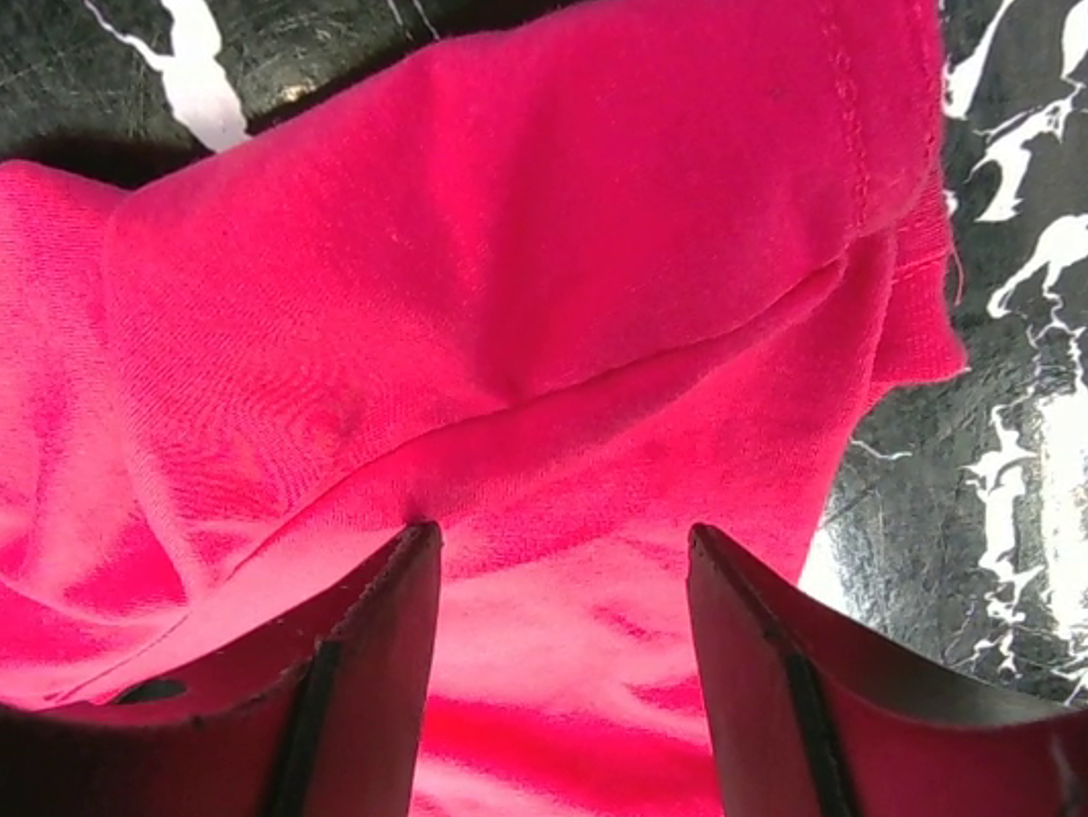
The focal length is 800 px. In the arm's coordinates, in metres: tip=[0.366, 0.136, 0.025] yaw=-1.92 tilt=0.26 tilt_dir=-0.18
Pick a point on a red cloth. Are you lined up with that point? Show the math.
Red cloth: at (568, 293)
Where the gripper would land: (561, 530)
Gap right in the picture ≈ 0.003 m
Gap up in the picture ≈ 0.057 m
Picture right, in the arm's axes = (cos(yaw), sin(yaw)) = (cos(-1.92), sin(-1.92)) = (-0.342, -0.940)
Picture up, in the arm's axes = (-sin(yaw), cos(yaw)) = (0.940, -0.342)
Move = gap right * picture right + gap up * picture up = 0.003 * (-0.342, -0.940) + 0.057 * (0.940, -0.342) = (0.053, -0.022) m
Goal = tip + move = (0.366, 0.136) + (0.053, -0.022) = (0.419, 0.114) m
Length of the move = sqrt(0.053^2 + (-0.022)^2) = 0.057 m
Lined up (within 0.02 m)? 0.057 >= 0.02, so no
